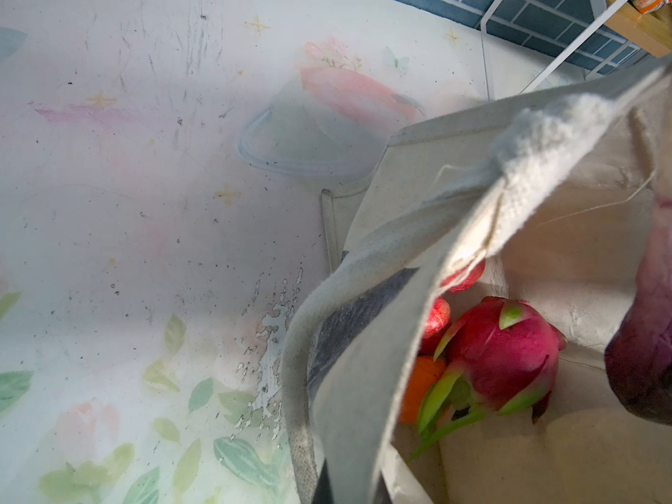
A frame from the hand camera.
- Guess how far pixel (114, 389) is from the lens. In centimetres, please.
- 22.7 cm
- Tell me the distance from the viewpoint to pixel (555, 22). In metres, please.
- 0.564 m
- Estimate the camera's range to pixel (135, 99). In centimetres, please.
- 30.1 cm
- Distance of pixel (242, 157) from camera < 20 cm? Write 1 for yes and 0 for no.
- 0
